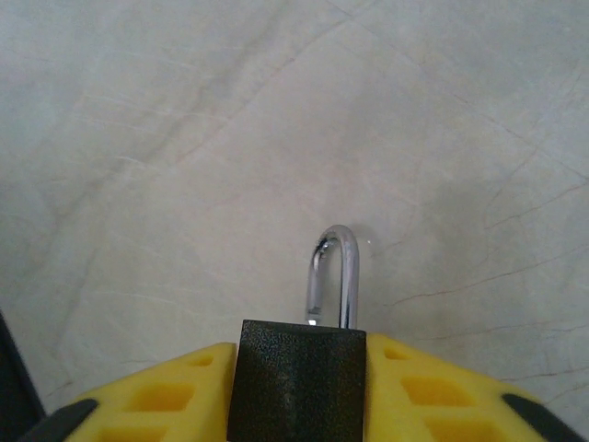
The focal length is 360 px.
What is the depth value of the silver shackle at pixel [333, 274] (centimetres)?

About 11.9 cm.

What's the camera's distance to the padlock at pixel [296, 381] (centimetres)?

Roughly 7.7 cm from the viewpoint.

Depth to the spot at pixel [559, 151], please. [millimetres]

93 mm or so.

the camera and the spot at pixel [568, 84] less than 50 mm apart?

Nope

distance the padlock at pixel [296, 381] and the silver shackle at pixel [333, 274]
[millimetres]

Straight line: 47 mm.

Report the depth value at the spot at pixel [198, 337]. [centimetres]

Somewhere near 14.3 cm.

